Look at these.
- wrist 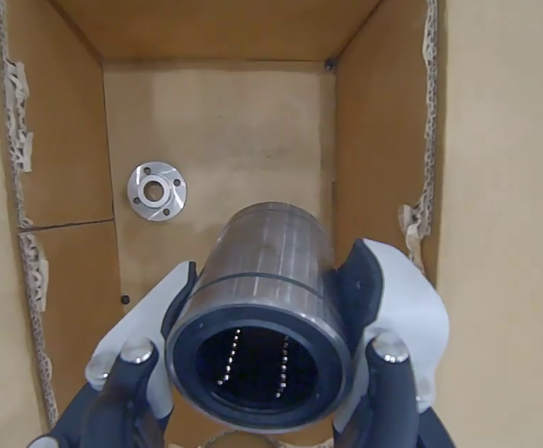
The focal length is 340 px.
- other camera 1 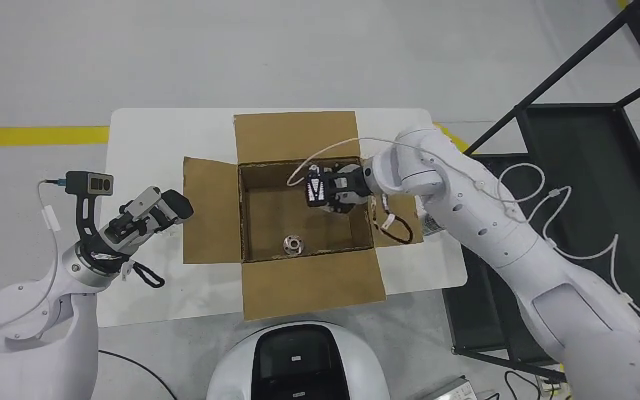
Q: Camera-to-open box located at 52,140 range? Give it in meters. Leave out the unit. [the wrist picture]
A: 0.210
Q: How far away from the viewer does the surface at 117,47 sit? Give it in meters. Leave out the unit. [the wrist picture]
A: 0.278
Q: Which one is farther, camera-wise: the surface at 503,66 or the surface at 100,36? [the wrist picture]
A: surface at 100,36
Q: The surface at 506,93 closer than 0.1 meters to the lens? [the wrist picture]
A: No.
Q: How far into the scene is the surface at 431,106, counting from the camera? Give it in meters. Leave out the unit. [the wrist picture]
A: 0.197
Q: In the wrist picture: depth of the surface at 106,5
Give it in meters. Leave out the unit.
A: 0.224
